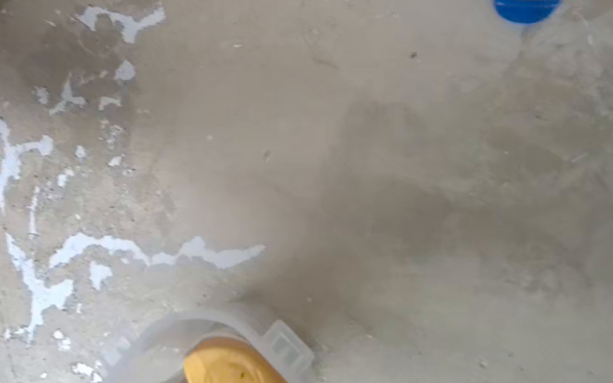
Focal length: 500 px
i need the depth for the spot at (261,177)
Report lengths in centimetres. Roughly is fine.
31 centimetres
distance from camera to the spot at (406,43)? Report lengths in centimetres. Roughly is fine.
32 centimetres
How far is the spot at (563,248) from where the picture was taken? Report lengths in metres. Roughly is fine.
0.31 metres
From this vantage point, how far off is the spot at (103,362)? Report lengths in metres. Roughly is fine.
0.29 metres
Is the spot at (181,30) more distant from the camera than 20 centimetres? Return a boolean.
True
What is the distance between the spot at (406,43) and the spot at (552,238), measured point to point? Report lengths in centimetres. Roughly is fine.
13 centimetres
